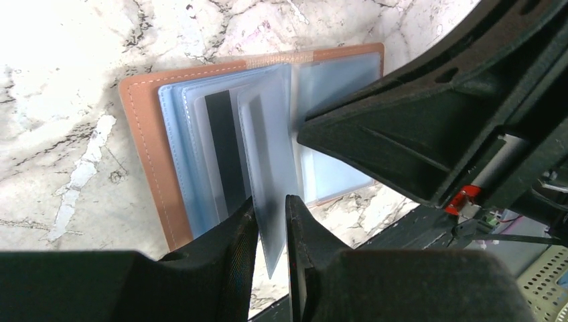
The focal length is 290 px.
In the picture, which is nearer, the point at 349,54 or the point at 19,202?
the point at 19,202

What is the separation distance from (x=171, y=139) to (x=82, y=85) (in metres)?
0.040

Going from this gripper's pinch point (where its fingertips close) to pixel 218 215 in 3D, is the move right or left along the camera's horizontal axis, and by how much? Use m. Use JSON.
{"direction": "left", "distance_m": 0.029}

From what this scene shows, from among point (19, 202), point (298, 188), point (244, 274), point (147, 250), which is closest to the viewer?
point (244, 274)

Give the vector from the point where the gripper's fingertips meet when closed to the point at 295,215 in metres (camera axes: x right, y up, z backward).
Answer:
(0.011, -0.001, 0.039)

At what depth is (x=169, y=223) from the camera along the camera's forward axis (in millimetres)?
151

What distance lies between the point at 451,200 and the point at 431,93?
0.181 ft

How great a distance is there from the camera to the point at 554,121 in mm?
109

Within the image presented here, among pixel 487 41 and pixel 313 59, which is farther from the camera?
pixel 313 59

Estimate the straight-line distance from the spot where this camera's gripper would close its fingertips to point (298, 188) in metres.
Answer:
0.039

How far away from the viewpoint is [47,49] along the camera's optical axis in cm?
10.8

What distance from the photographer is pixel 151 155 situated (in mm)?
134

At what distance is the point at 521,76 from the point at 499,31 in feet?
0.063

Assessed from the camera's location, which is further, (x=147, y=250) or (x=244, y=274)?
(x=147, y=250)

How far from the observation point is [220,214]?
154mm

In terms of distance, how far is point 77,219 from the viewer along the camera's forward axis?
13.4 cm

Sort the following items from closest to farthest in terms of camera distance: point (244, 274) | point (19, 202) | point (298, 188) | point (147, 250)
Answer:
point (244, 274)
point (19, 202)
point (147, 250)
point (298, 188)

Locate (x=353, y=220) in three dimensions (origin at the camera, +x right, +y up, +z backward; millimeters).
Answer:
(57, -47, -246)

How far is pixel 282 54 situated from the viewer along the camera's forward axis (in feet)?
0.518

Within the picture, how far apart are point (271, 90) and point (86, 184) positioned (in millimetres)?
95

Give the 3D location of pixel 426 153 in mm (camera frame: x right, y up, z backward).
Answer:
(67, 6, -139)

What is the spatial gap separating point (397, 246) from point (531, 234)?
383 millimetres

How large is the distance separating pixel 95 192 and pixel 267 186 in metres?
0.080

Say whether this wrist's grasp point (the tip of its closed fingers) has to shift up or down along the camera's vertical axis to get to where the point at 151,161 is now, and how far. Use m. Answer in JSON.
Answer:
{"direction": "up", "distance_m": 0.020}

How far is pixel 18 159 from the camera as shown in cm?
11.5

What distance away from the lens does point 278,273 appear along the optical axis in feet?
0.719

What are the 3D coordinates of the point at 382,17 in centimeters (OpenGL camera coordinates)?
(6.2, 9.5, -18.6)
